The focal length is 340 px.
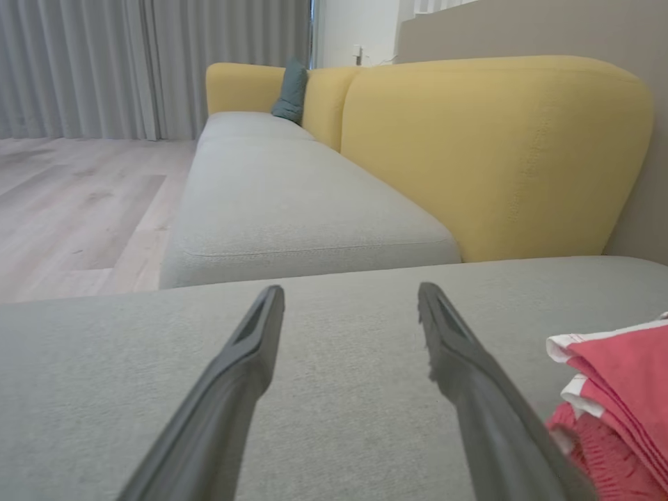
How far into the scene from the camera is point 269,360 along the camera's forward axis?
8.3 cm

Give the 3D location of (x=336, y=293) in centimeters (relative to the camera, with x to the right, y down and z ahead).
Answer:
(0.3, 4.9, 38.0)

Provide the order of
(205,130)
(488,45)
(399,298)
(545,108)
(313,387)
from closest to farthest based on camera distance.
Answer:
(313,387), (399,298), (545,108), (488,45), (205,130)

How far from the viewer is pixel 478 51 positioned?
1120 mm

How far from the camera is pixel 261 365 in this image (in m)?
0.078

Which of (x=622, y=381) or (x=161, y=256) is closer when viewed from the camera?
(x=622, y=381)

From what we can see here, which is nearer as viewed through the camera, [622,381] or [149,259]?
[622,381]

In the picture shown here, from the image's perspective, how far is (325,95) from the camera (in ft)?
5.667

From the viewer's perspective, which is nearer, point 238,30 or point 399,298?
point 399,298

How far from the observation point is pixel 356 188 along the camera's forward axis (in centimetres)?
81.5

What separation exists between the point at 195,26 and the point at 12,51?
4.818 feet

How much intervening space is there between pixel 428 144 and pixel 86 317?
782 mm

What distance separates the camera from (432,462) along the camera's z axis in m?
0.201

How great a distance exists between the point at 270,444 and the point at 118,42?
375.0cm

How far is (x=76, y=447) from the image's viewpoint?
0.662ft

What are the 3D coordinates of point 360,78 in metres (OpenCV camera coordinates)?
(0.108, -0.685, 1.378)

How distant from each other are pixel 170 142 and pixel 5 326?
324.1 centimetres

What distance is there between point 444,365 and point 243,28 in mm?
3777

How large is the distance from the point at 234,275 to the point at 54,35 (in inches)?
141.17

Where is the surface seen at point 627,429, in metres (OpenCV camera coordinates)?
(0.156, 0.095, 0.164)

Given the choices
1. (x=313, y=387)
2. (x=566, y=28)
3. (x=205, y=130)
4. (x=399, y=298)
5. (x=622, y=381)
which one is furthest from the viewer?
(x=205, y=130)

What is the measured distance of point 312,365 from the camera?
10.63 inches

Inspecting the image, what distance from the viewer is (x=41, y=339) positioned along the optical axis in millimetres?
296
